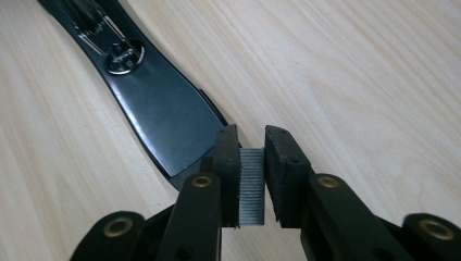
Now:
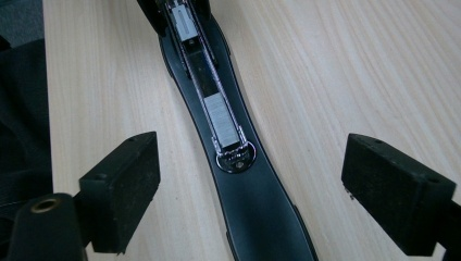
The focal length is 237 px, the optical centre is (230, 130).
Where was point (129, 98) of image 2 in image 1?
[11, 49]
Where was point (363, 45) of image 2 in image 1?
out of view
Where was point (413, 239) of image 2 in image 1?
on the gripper
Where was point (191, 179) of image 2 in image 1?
[96, 104]
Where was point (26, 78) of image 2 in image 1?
out of view
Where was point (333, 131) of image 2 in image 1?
[222, 14]
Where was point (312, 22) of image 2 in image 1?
out of view
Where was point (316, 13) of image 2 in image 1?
out of view
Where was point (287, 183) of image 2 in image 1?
[190, 74]
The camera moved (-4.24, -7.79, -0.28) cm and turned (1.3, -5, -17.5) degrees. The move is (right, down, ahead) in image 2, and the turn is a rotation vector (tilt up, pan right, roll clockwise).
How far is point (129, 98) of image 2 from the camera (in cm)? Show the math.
In image 1: (11, 49)
Lens distortion: small
Corrected for the turn = (11, 49) rotated by (-1.3, 5, 17.5) degrees = (78, 6)
Disparity in y = 6 − 98 = -92 px
Pixels from centre = 6 − 130 = -124 px
Depth = (focal length × move down − pixels from centre × move ahead) ÷ disparity = (237 × (-7.79) − (-124) × (-0.28)) ÷ (-92) = (-1846.23 − 34.72) ÷ (-92) = -1880.95 ÷ (-92) = 20.4 cm
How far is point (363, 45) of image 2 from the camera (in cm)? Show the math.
In image 1: out of view, so can't triangulate
Depth ≈ 19.3 cm
